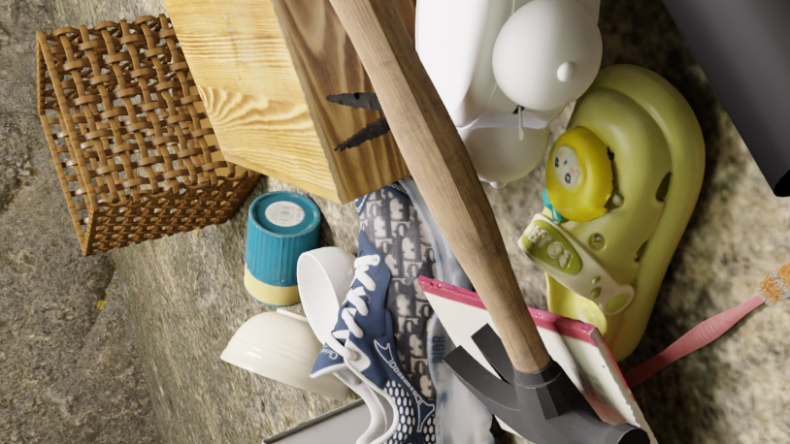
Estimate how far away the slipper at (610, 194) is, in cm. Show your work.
Edges: (659, 74), (562, 316)
Actual size parallel to the image plane ≈ 14.8 cm
Size in the image = √((659 − 562)² + (316 − 74)²) = 261 px
Focal length ≈ 890 px
Distance from the camera = focal length × actual size / size in the image = 890 × 14.8 / 261 = 50.5 cm
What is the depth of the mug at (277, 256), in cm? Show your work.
Edges: (286, 191), (279, 307)
Actual size parallel to the image plane ≈ 13.1 cm
Size in the image = √((286 − 279)² + (307 − 191)²) = 116 px
Distance from the camera = focal length × actual size / size in the image = 890 × 13.1 / 116 = 100.5 cm
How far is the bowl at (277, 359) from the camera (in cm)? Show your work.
Edges: (224, 349), (349, 393)
Actual size parallel to the image plane ≈ 15.0 cm
Size in the image = √((349 − 224)² + (393 − 349)²) = 133 px
Distance from the camera = focal length × actual size / size in the image = 890 × 15.0 / 133 = 100.4 cm
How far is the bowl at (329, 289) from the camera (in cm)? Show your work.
Edges: (330, 246), (321, 343)
Actual size parallel to the image plane ≈ 10.0 cm
Size in the image = √((330 − 321)² + (343 − 246)²) = 97 px
Distance from the camera = focal length × actual size / size in the image = 890 × 10.0 / 97 = 91.8 cm
